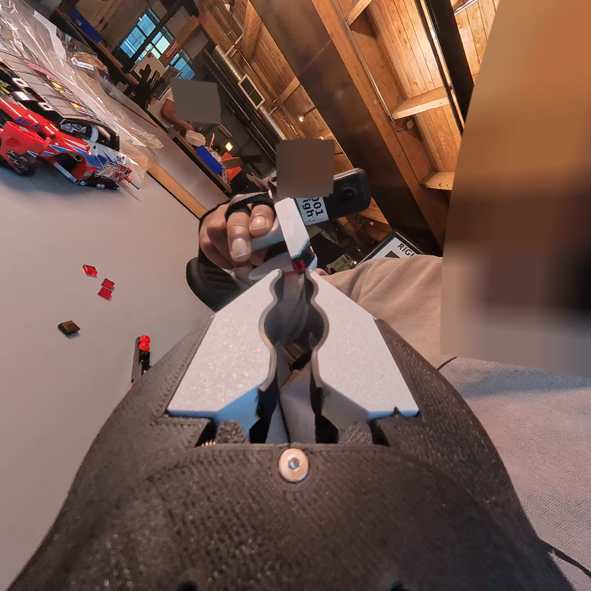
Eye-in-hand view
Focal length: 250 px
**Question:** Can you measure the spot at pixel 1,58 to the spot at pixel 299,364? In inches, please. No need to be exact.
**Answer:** 19 in.

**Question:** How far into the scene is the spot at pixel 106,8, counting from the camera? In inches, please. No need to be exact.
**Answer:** 139 in.

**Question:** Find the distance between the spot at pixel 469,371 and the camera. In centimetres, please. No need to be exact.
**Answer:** 23 cm.

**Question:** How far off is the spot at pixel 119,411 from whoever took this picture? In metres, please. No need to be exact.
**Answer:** 0.06 m.

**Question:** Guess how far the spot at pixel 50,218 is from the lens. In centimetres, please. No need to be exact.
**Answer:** 22 cm.

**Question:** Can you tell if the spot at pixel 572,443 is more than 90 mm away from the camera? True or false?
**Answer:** True.

